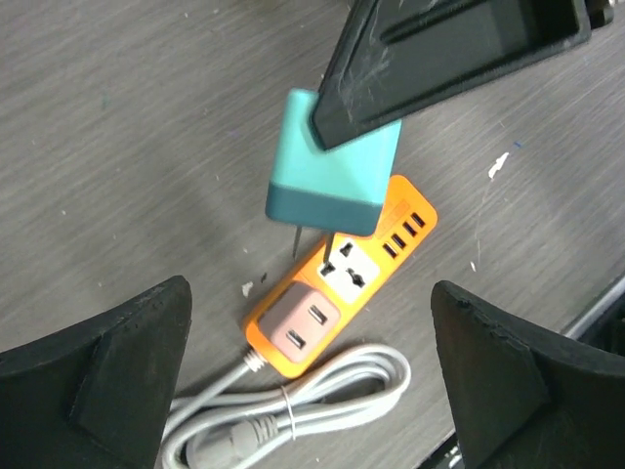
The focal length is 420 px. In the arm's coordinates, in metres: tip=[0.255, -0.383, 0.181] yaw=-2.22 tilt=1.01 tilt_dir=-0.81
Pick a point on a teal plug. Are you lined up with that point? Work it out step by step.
Teal plug: pixel (327, 186)
Spot straight below the gripper: (257, 287)
Offset right in the image ≈ 0.002 m
Offset up in the image ≈ 0.034 m
Image right, in the arm's axes = (cos(yaw), sin(yaw)) = (cos(-2.22), sin(-2.22)) = (-0.605, -0.797)
Image up, in the arm's axes = (-sin(yaw), cos(yaw)) = (0.797, -0.605)
Move = offset right · image right + offset up · image up = 0.002 · (-0.605, -0.797) + 0.034 · (0.797, -0.605) = (0.026, -0.022) m
New position = tip + move = (0.255, -0.383) + (0.026, -0.022) = (0.281, -0.405) m
Length of the move = √(0.026² + (-0.022)²) = 0.034 m
Lined up (within 0.02 m)? 0.034 ≥ 0.02, so no
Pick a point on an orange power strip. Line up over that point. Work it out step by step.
Orange power strip: pixel (364, 258)
Spot straight below the gripper: (257, 287)
Offset right in the image ≈ 0.069 m
Offset up in the image ≈ 0.020 m
Image right, in the arm's axes = (cos(yaw), sin(yaw)) = (cos(-2.22), sin(-2.22)) = (-0.605, -0.797)
Image up, in the arm's axes = (-sin(yaw), cos(yaw)) = (0.797, -0.605)
Move = offset right · image right + offset up · image up = 0.069 · (-0.605, -0.797) + 0.020 · (0.797, -0.605) = (-0.026, -0.067) m
New position = tip + move = (0.255, -0.383) + (-0.026, -0.067) = (0.229, -0.450) m
Length of the move = √((-0.026)² + (-0.067)²) = 0.072 m
Already lined up (within 0.02 m)? 0.072 ≥ 0.02, so no
